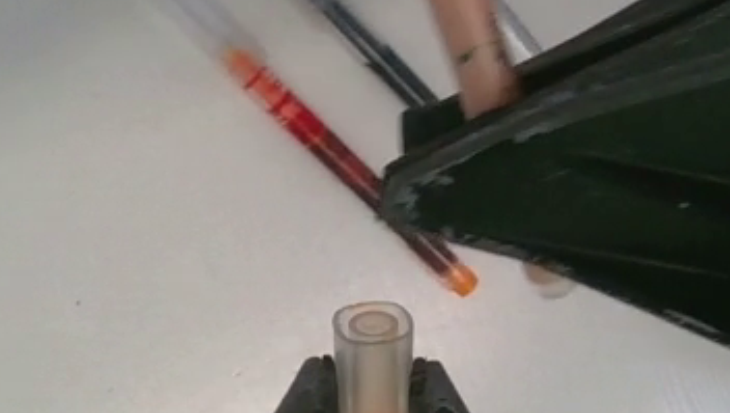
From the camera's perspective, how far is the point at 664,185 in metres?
0.156

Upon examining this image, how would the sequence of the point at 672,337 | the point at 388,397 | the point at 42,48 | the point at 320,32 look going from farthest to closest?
the point at 672,337, the point at 320,32, the point at 42,48, the point at 388,397

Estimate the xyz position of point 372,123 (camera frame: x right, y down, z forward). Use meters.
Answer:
(0.002, -0.027, 0.295)

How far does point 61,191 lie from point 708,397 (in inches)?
10.50

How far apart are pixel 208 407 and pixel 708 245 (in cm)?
17.2

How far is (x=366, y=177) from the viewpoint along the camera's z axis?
0.288 metres

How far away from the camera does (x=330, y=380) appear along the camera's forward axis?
13.0 cm

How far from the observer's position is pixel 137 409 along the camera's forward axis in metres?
0.269

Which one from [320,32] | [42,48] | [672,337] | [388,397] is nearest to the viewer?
[388,397]

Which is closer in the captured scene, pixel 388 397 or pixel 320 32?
pixel 388 397

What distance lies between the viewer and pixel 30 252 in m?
0.255

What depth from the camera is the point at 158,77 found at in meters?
0.267

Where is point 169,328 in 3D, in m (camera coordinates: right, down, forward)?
(-0.060, 0.038, 0.272)

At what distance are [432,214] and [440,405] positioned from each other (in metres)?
0.060

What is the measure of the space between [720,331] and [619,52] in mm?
55

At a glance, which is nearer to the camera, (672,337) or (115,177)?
(115,177)

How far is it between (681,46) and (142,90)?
0.549 feet

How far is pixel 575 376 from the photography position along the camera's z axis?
13.18 inches

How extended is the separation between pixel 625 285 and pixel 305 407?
78mm

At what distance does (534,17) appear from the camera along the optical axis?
1.045ft

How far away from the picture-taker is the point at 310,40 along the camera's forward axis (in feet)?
0.937

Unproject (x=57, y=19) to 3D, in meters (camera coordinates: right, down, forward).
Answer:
(-0.086, -0.052, 0.255)
